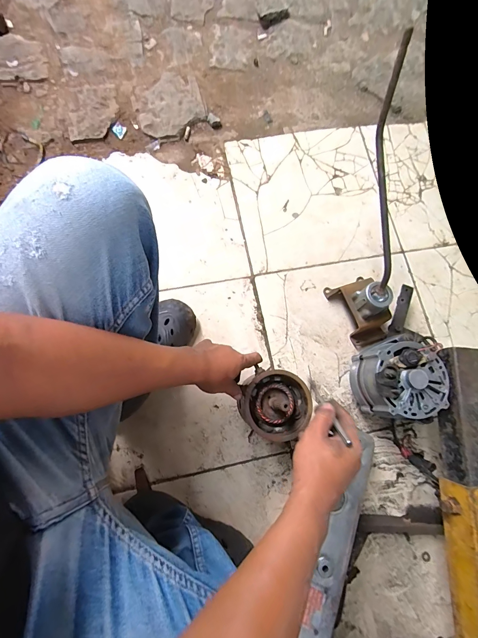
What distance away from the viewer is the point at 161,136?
2.471 ft

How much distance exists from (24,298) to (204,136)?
27.20 inches

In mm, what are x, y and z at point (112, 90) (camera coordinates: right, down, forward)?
(-326, -590, 759)

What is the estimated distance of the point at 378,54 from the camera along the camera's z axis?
815 mm

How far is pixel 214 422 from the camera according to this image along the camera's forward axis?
2.052 ft

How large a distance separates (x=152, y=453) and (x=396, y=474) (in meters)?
0.516

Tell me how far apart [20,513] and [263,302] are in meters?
0.546

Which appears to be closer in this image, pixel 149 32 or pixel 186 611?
pixel 186 611

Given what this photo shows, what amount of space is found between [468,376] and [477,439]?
0.342 feet

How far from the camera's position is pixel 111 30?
2.557 ft

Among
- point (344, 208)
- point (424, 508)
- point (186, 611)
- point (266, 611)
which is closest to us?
point (266, 611)

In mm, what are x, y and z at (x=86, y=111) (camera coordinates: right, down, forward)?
(-380, -518, 735)

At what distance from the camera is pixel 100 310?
301mm

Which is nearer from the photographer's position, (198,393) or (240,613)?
(240,613)

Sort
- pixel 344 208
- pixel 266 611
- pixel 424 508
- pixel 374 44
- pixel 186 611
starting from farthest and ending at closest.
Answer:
pixel 374 44 > pixel 344 208 > pixel 424 508 > pixel 186 611 > pixel 266 611

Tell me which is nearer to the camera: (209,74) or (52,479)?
(52,479)

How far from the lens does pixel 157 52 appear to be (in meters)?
0.791

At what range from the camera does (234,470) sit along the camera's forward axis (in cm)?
61.0

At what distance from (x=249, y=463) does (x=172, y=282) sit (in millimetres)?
433

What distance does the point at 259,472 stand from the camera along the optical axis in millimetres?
616

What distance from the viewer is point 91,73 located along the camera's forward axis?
75.4cm

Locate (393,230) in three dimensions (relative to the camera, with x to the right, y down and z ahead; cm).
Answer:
(39.0, -22.3, 74.4)

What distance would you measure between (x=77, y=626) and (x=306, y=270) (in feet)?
2.191
